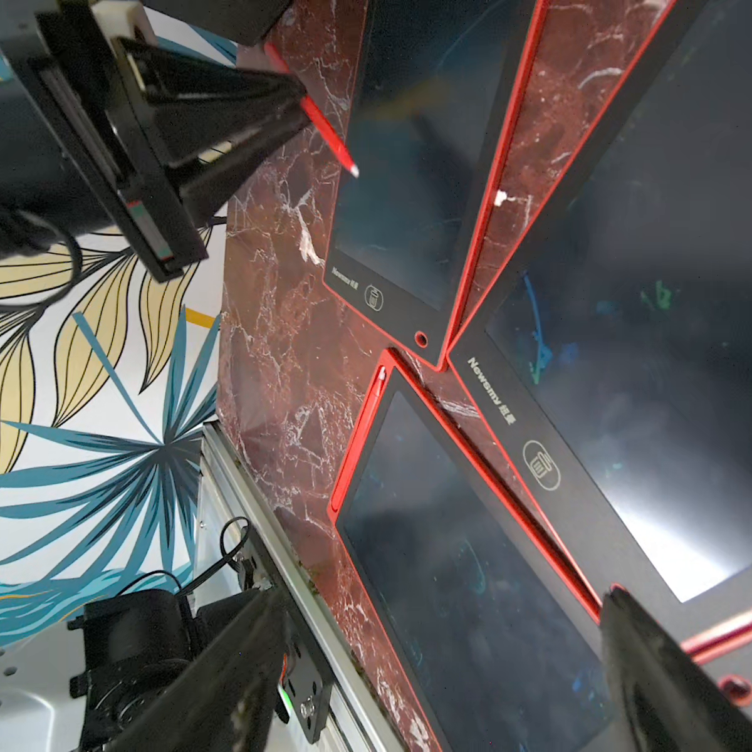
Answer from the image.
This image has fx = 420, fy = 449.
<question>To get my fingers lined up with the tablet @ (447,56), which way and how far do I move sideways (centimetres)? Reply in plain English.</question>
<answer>It's 0.2 centimeters right.</answer>
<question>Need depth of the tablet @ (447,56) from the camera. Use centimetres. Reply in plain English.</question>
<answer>Around 20.9 centimeters.</answer>
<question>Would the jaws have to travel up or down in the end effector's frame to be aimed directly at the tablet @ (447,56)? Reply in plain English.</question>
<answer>Move up.</answer>
